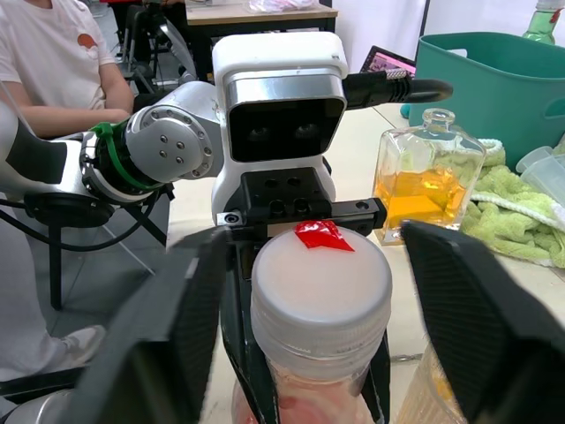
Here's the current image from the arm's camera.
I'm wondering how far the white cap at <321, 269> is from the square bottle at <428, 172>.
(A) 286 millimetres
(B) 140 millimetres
A
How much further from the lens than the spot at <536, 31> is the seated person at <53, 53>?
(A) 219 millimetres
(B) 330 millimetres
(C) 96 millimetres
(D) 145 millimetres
B
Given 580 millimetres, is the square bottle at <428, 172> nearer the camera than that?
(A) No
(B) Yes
B
